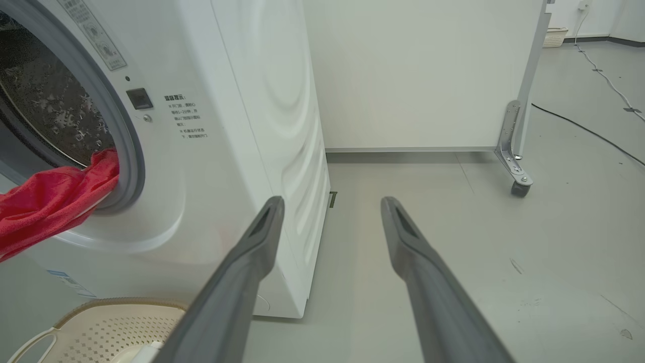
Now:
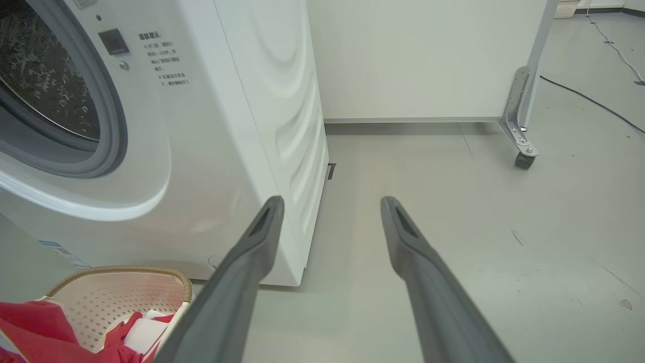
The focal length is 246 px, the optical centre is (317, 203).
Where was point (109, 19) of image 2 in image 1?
[137, 80]
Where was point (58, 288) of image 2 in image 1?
[66, 319]
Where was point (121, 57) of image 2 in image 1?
[145, 111]
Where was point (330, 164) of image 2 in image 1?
[332, 192]
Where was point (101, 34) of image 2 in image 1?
[128, 92]
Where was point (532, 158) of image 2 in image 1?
[527, 187]
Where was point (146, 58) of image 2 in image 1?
[170, 115]
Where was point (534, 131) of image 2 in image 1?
[529, 158]
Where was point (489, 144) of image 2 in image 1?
[485, 173]
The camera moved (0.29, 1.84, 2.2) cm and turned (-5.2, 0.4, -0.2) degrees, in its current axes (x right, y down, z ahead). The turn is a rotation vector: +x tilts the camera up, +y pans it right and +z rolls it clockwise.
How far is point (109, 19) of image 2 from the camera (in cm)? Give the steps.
Match in image 1: (137, 80)
Lens distortion: too large to triangulate
Estimated depth ≈ 21.8 cm
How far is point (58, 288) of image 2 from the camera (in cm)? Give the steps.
Match in image 1: (66, 319)
Lens distortion: too large to triangulate
Estimated depth ≈ 44.2 cm
